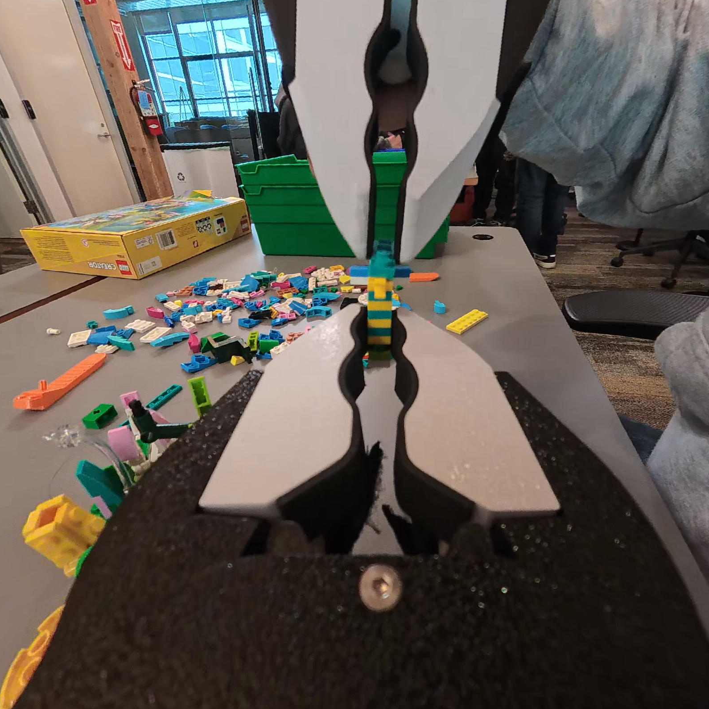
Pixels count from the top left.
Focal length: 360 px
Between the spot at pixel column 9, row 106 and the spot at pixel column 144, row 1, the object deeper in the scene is the spot at pixel column 144, row 1.
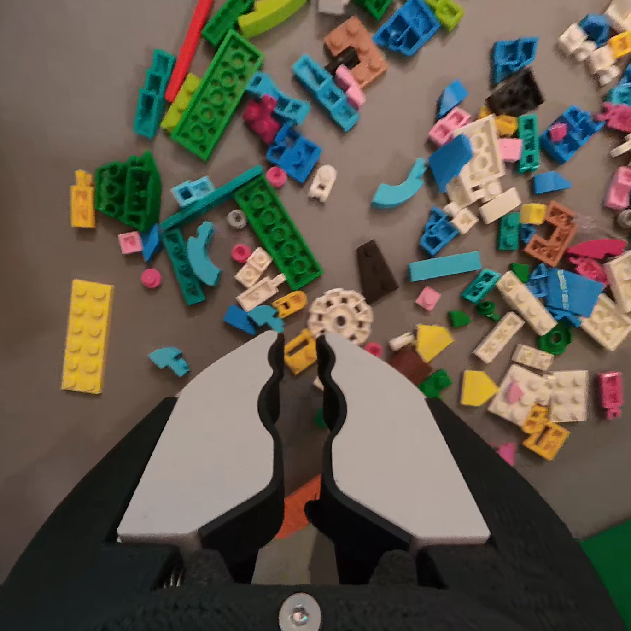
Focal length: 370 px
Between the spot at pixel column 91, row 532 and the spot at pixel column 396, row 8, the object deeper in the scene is the spot at pixel column 396, row 8.
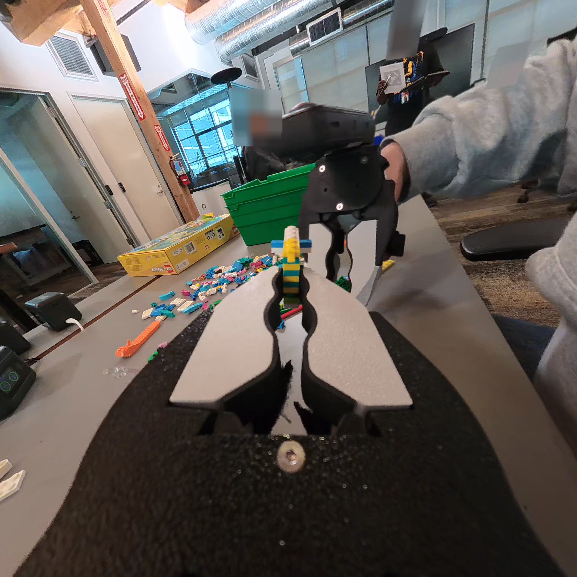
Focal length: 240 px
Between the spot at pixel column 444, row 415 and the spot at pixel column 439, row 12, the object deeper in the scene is the spot at pixel column 439, row 12.
